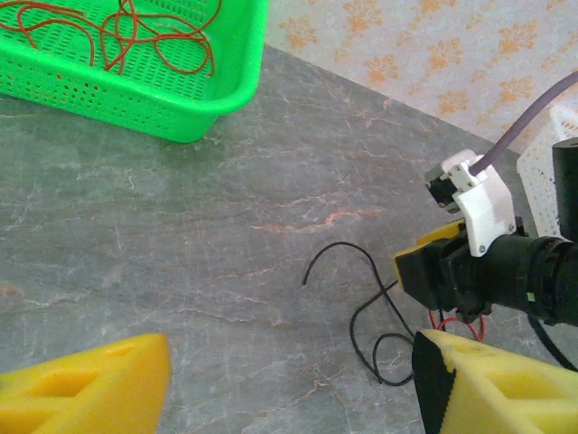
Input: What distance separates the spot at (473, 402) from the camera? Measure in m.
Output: 0.063
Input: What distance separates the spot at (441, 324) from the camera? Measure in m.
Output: 0.413
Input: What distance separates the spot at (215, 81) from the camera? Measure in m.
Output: 0.448
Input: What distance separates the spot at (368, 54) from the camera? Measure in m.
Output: 0.541
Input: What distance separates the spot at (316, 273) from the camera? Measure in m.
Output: 0.387
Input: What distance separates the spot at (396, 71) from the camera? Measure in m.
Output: 0.561
